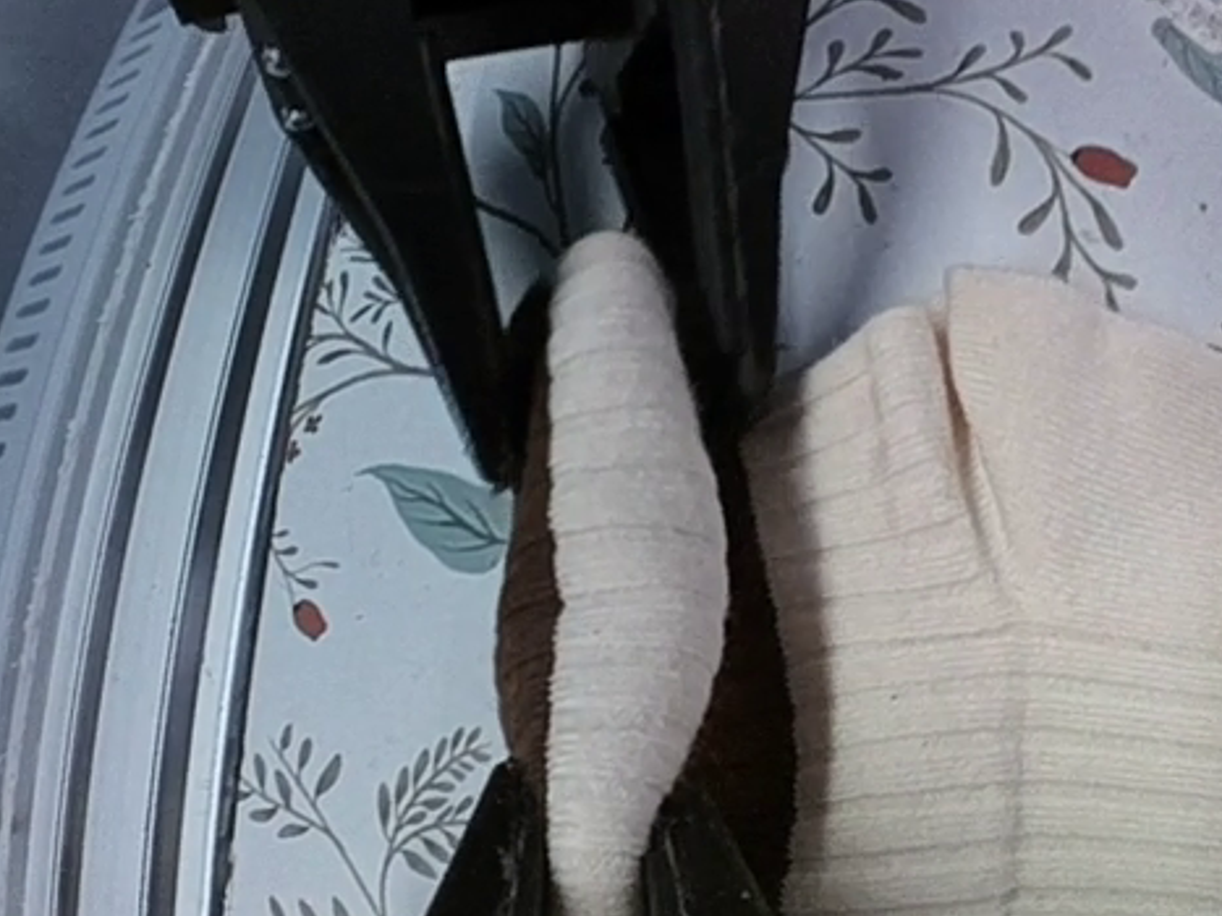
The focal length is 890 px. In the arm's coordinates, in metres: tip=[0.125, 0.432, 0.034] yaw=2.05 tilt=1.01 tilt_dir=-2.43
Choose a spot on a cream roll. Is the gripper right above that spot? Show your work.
Cream roll: pixel (626, 553)
Going straight down, the gripper lands at: (597, 793)
Offset right in the image: about 0.011 m
Offset up in the image: about 0.024 m
Image right, in the arm's axes = (cos(yaw), sin(yaw)) = (cos(2.05), sin(2.05)) = (-0.461, 0.887)
Image up, in the arm's axes = (-sin(yaw), cos(yaw)) = (-0.887, -0.461)
Move = offset right * image right + offset up * image up = 0.011 * (-0.461, 0.887) + 0.024 * (-0.887, -0.461) = (-0.026, -0.001) m
Goal = tip + move = (0.125, 0.432) + (-0.026, -0.001) = (0.099, 0.431) m
Distance to move = sqrt((-0.026)^2 + (-0.001)^2) = 0.026 m
Lined up (within 0.02 m)? 0.026 >= 0.02, so no
